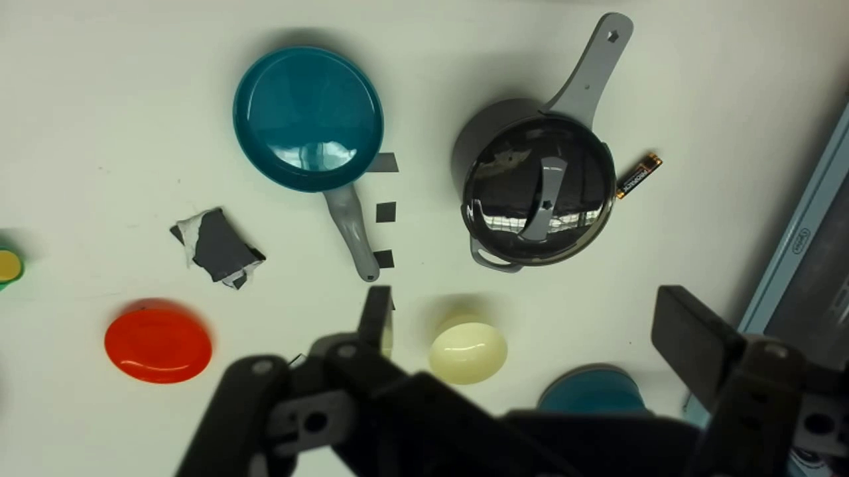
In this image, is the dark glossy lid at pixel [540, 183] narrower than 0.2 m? yes
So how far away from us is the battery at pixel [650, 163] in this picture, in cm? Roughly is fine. approx. 44 cm
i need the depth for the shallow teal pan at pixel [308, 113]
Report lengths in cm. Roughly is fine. approx. 39 cm
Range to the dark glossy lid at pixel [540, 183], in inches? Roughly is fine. approx. 14 in
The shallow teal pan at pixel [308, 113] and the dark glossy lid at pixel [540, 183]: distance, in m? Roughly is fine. approx. 0.19 m
